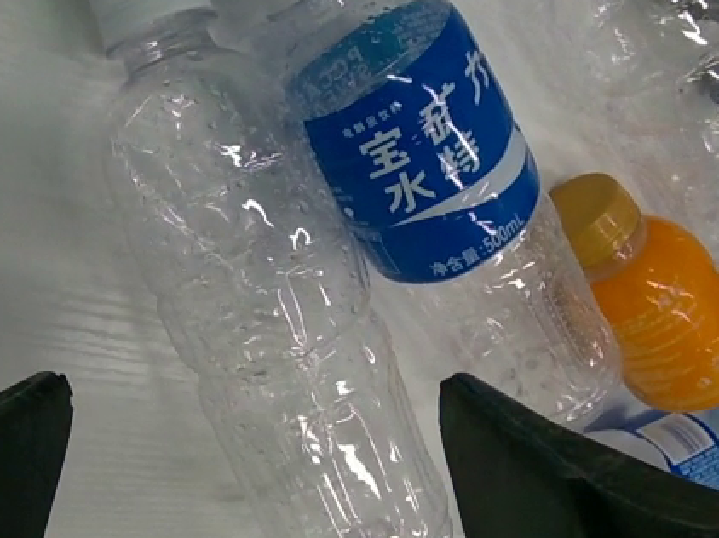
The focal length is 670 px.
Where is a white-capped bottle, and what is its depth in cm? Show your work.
Position in the image: (278, 254)
Edges: (165, 323), (348, 238)
Size in the image = sqrt((348 - 165)**2 + (323 - 238)**2) = 202 px
Real size ~ 6.1 cm
Distance from the camera = focal length * real size / size in the image = 670 * 6.1 / 202 = 20.2 cm
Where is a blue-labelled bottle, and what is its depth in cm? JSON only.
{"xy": [391, 87], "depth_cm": 17.3}
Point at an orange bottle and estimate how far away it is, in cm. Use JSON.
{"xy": [690, 339], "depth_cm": 27.8}
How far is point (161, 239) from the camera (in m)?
0.195
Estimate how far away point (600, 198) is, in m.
0.269
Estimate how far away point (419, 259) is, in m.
0.205
